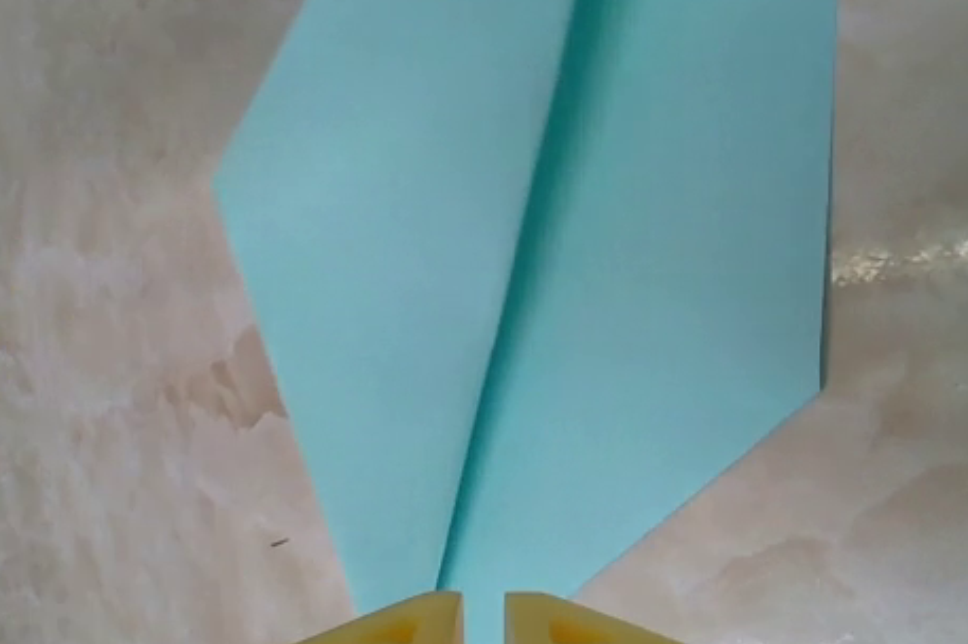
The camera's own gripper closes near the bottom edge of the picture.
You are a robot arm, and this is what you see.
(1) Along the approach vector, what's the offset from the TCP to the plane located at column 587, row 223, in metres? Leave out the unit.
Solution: 0.068
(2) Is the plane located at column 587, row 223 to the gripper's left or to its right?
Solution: right
